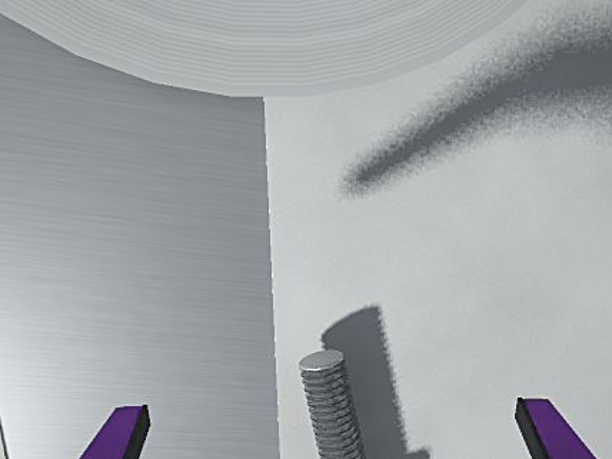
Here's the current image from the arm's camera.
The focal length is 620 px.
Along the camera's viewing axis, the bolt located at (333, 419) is 0.202 m out.
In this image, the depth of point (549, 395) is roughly 0.233 m.
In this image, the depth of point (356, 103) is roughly 0.211 m.
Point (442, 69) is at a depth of 0.213 m.
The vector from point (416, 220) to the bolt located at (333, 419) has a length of 0.074 m.
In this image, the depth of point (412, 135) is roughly 0.215 m.
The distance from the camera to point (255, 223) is 0.212 m.
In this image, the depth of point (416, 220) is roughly 0.218 m.
